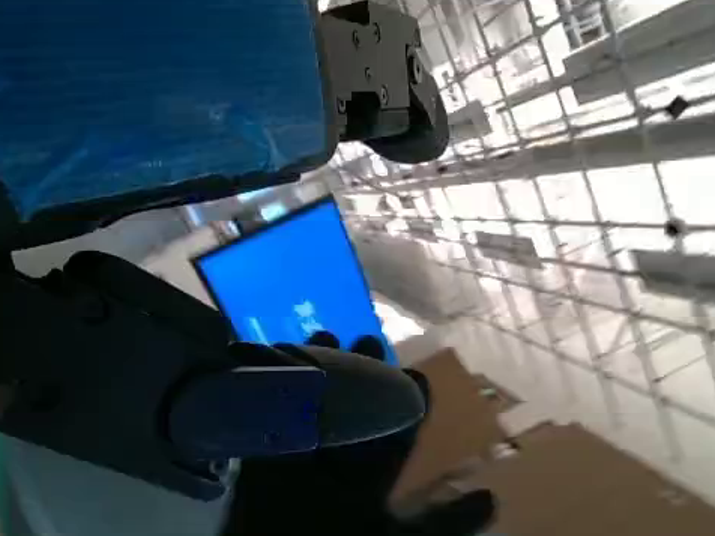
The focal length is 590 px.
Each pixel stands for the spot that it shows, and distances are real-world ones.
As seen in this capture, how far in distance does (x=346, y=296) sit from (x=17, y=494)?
83.5 cm

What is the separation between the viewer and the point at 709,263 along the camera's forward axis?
3.26 m

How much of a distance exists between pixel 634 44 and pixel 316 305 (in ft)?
8.17

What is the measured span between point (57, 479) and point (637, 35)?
10.414 feet

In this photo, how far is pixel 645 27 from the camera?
2.93 meters

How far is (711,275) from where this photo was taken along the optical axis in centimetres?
328.9

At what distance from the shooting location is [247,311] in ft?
4.75

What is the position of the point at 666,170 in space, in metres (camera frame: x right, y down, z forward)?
(1.676, -0.531, 3.246)

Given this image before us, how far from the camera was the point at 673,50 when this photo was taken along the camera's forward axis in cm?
284.0

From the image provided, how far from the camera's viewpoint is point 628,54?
3.11 m

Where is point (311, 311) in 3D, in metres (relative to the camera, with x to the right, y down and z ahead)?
(-0.117, 0.111, 1.496)

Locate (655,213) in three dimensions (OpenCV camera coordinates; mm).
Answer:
(1730, -314, 3468)

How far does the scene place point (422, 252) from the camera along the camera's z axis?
6554 millimetres

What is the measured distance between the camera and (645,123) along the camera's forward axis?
3198 millimetres

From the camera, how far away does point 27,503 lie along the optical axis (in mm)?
976
